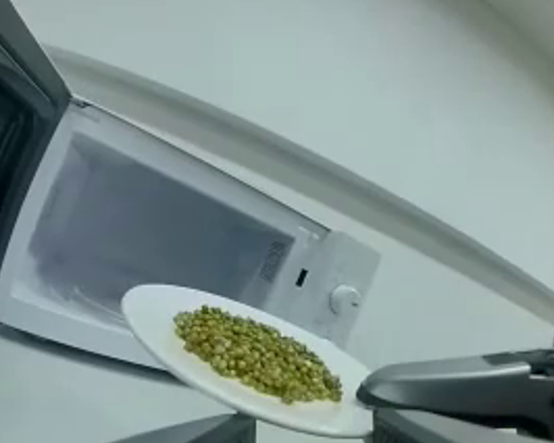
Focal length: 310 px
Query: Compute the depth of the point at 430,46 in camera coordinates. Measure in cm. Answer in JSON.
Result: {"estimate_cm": 156.0}
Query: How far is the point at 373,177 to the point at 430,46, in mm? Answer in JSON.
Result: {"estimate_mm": 887}
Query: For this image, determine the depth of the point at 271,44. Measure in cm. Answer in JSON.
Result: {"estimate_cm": 144.0}
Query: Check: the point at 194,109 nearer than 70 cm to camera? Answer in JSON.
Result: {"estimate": false}
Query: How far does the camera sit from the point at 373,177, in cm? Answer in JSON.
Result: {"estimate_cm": 144.8}
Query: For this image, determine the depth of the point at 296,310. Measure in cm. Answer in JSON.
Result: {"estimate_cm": 39.8}
